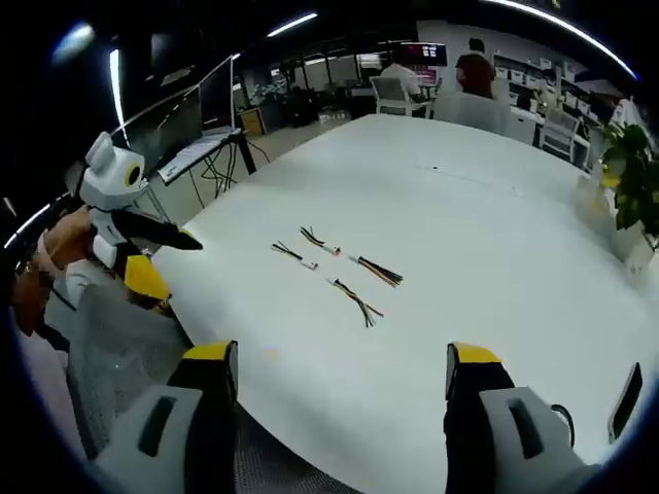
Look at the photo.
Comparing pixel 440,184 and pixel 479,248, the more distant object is pixel 440,184.
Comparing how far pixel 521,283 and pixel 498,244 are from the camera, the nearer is pixel 521,283.
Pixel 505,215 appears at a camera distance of 31.8 cm.
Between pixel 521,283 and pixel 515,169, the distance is 45.2 cm.
